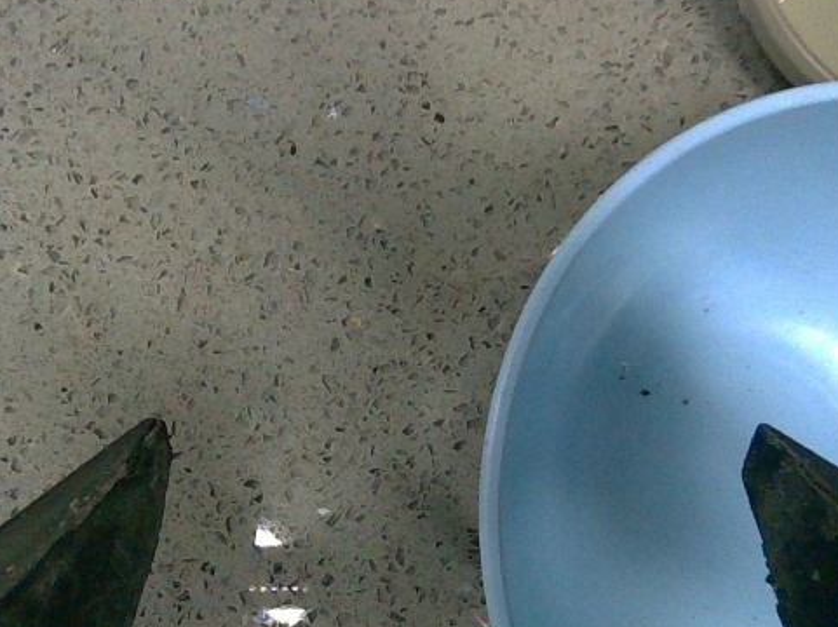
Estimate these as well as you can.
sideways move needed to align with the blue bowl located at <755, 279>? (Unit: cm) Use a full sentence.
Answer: The left/right gap between the gripper fingers and the blue bowl located at <755, 279> measures 6.8cm right.
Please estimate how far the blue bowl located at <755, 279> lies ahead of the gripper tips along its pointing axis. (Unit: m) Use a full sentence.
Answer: Depth-wise, along the approach, the blue bowl located at <755, 279> lies in front of the fingers by 0.052m.
